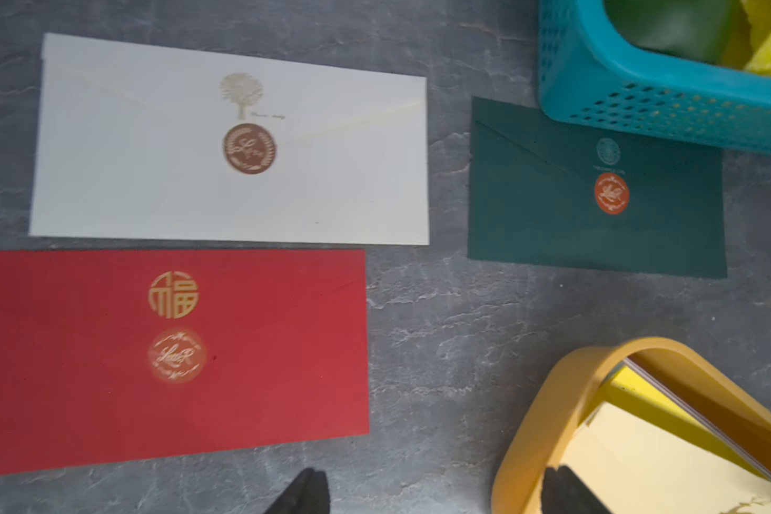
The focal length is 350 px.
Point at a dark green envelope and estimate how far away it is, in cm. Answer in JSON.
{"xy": [540, 161], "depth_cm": 26.1}
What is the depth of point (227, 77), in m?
0.220
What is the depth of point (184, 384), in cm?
20.4
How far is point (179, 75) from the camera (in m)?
0.214
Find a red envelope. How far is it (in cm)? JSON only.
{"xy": [105, 356], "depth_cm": 19.7}
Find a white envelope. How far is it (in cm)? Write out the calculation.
Pixel: (144, 110)
Edges: (228, 239), (242, 56)
Size in pixels = √((242 − 228)² + (239 − 56)²) = 184 px
True size ≈ 10.9 cm
Distance from the camera = focal length × true size / size in pixels = 350 × 10.9 / 184 = 20.7 cm
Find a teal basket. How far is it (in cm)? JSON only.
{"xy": [712, 115], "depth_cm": 22.3}
